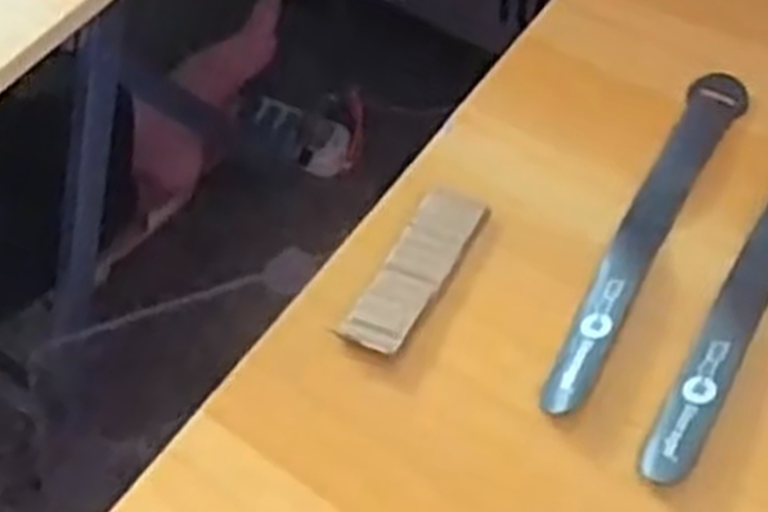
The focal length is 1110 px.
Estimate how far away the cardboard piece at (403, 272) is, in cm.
47.2
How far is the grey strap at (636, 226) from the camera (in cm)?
48.6
